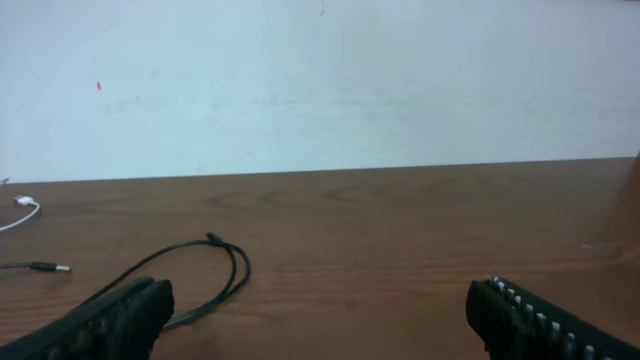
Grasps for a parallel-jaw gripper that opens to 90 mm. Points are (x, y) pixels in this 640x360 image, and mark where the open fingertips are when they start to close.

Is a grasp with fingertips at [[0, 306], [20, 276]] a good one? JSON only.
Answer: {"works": false, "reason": "slips"}

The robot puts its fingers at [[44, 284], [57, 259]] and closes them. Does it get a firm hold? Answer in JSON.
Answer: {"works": true}

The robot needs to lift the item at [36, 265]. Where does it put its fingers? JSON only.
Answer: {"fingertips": [[46, 280], [56, 262]]}

